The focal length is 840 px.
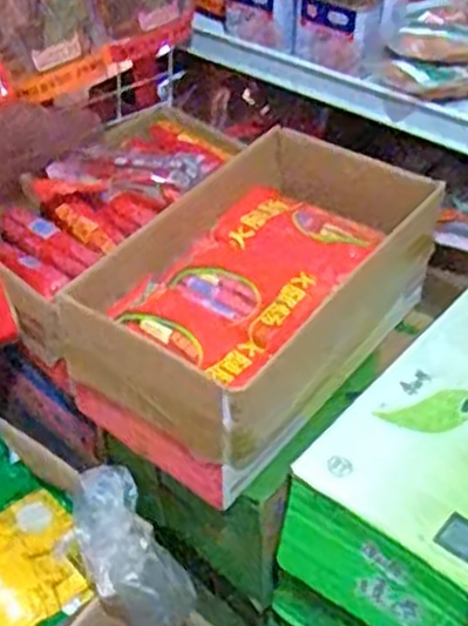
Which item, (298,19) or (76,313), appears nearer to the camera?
(76,313)

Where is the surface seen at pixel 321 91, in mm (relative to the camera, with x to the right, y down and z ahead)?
(104, -263, 999)

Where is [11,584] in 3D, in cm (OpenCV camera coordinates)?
(-22.6, 27.2, 85.9)

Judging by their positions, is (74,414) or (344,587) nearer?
(344,587)

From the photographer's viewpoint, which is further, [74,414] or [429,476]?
[74,414]

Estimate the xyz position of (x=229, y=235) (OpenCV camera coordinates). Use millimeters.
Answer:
(-6, -80, 868)

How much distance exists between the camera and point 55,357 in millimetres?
844

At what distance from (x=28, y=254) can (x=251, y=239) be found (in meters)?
0.246

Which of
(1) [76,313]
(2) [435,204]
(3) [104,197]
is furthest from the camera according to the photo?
(3) [104,197]

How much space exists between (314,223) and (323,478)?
0.847ft

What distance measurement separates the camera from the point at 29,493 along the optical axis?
94.7cm

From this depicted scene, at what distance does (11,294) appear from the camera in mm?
836

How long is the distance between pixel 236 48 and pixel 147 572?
59.0 cm

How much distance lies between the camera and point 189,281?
83.3 cm

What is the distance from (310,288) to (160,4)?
38.7 centimetres

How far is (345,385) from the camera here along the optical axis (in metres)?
0.866

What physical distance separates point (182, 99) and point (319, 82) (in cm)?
30.7

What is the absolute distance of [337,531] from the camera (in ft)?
2.487

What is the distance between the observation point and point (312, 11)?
92.3 centimetres

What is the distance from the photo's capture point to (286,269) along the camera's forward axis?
82.4cm

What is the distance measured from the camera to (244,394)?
0.679 meters

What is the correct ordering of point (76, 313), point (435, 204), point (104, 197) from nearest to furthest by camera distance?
point (76, 313)
point (435, 204)
point (104, 197)

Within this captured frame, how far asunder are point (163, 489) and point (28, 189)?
0.351 meters
